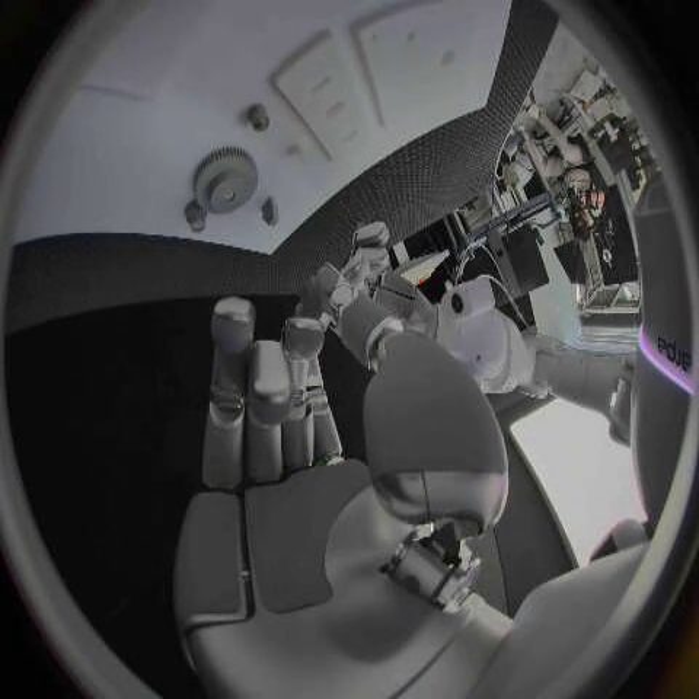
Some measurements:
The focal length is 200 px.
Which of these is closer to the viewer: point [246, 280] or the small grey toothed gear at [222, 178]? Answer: The small grey toothed gear at [222, 178] is the nearer one.
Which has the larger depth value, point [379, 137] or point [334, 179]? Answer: The farther one is point [334, 179].
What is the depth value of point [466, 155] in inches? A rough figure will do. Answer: I'd estimate 10 inches.
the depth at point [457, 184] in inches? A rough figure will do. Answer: Looks like 14 inches.
